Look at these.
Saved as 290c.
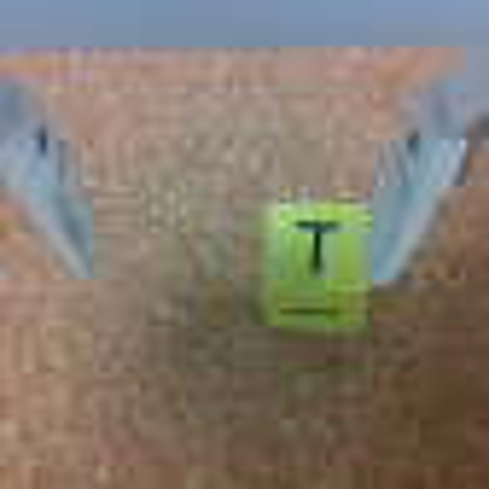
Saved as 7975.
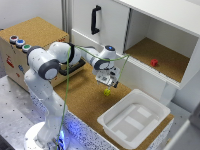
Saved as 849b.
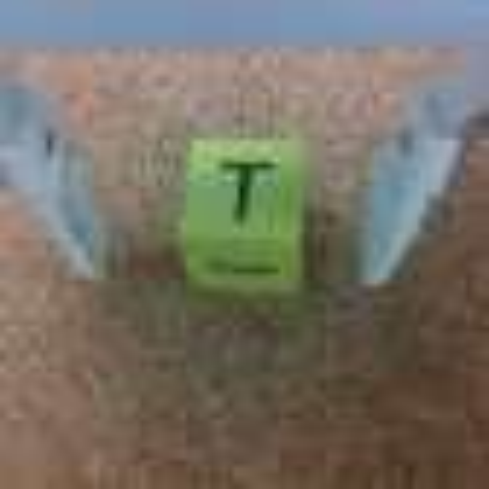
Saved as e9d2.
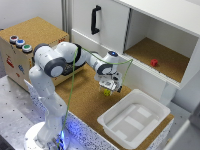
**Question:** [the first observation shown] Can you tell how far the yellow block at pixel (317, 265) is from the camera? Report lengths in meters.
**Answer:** 0.196

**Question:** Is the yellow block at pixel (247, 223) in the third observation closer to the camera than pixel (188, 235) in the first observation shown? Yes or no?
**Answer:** Yes.

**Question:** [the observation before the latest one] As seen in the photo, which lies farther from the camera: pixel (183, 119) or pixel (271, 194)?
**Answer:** pixel (183, 119)

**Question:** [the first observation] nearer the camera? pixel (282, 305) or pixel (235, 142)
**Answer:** pixel (282, 305)

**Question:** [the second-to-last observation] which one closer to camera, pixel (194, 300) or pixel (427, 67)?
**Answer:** pixel (194, 300)

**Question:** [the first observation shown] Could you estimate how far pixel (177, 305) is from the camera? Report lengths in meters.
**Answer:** 0.231

